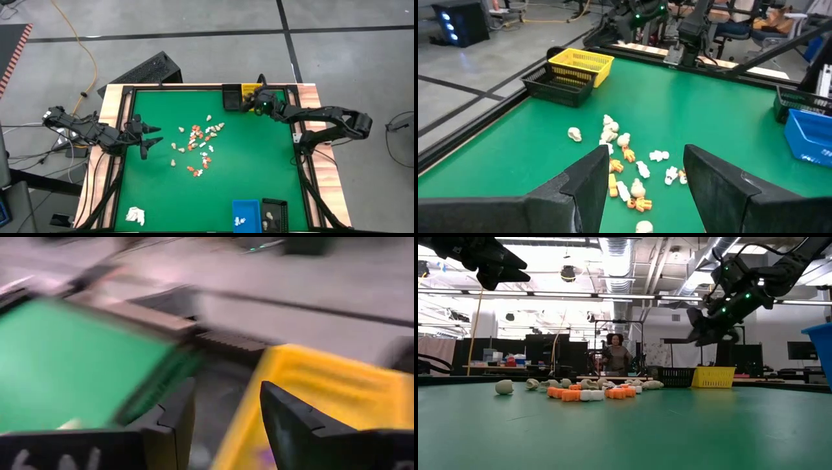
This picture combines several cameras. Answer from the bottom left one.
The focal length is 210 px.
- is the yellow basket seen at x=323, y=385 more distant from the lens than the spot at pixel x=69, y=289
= No
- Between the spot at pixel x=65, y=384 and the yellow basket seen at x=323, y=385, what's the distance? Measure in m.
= 0.324
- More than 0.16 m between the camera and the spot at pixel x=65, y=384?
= Yes
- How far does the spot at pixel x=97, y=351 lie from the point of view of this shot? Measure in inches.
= 13.0
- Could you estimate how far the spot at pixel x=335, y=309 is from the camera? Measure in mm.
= 1388
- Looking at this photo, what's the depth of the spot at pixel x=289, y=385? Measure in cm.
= 21.4
